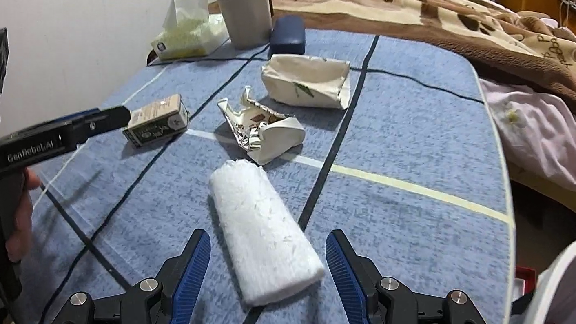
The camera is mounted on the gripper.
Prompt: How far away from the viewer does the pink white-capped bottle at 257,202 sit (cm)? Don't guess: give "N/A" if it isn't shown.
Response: N/A

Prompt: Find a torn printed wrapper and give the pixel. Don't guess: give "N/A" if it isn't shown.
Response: 259,133

